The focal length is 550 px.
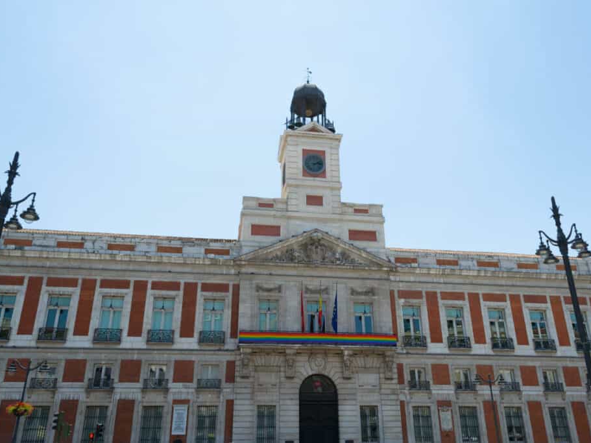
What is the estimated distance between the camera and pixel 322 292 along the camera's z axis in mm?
31272

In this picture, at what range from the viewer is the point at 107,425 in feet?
89.3

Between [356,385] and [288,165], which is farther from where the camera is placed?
[288,165]

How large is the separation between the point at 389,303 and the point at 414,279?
94.3 inches

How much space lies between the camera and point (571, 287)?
670 inches

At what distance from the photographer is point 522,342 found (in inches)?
1263

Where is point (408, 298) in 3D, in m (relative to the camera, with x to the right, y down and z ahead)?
(6.61, 4.52, 32.21)

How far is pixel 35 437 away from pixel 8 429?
129cm

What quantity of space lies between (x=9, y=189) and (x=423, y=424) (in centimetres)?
2352

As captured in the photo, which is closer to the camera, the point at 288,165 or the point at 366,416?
the point at 366,416

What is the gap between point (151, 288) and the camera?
99.6 ft

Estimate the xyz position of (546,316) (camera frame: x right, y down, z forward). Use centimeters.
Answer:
(1517, 576, 3307)

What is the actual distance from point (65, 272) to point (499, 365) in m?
24.7

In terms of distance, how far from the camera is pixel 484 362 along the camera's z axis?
102ft

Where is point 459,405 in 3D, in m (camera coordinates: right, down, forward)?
(9.03, 10.13, 30.21)

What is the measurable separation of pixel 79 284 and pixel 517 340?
24.9m

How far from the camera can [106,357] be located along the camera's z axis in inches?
1120

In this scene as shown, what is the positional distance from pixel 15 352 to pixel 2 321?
188cm

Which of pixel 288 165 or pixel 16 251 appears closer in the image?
pixel 16 251

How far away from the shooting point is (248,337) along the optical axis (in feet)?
94.3

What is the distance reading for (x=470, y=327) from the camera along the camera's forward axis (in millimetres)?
31983
